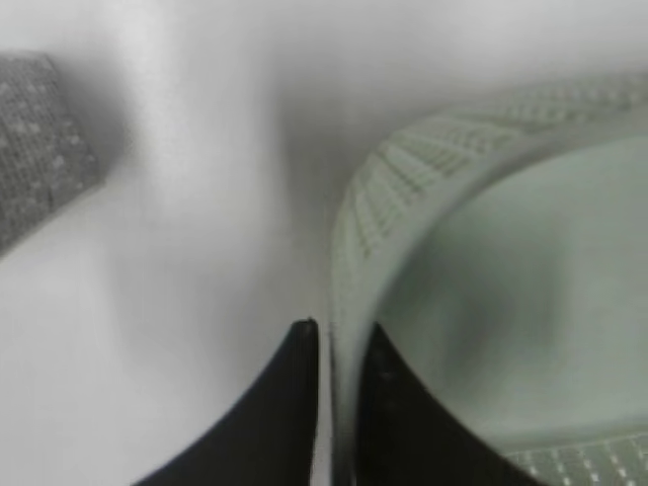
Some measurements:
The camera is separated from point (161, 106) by 0.143 metres.
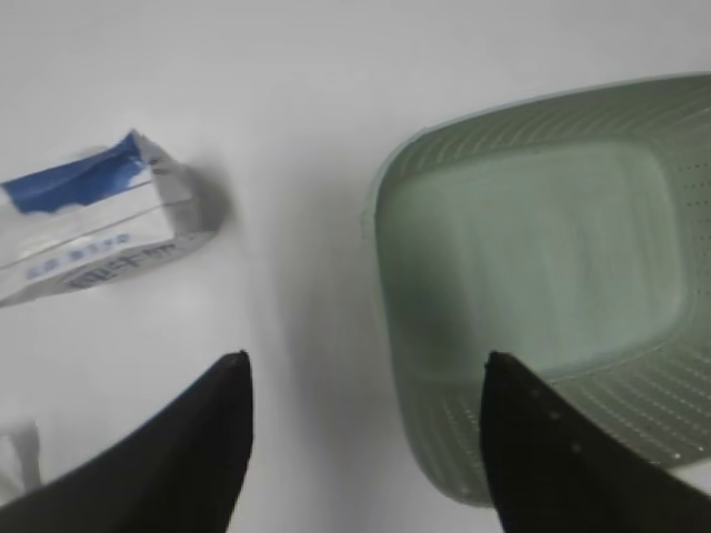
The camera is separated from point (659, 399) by 0.272 metres.
